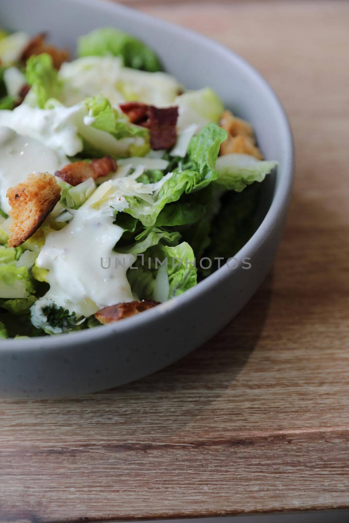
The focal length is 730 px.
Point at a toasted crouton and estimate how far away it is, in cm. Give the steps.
Location: (31, 205)
Edge pixels: (9, 246), (47, 173)
Apparent size = sqrt((47 - 9)^2 + (246 - 173)^2) = 82 px
Physical size: about 3.5 cm
Depth = focal length * physical size / apparent size = 730 * 3.5 / 82 = 31.2 cm
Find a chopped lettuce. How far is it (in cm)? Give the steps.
Location: (181, 177)
Edge pixels: (138, 218), (226, 134)
Apparent size = sqrt((226 - 138)^2 + (218 - 134)^2) = 122 px
Physical size: about 5.4 cm
Depth = focal length * physical size / apparent size = 730 * 5.4 / 122 = 32.3 cm
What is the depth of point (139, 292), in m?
0.32
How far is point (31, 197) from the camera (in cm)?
31.1
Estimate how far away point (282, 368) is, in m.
0.33
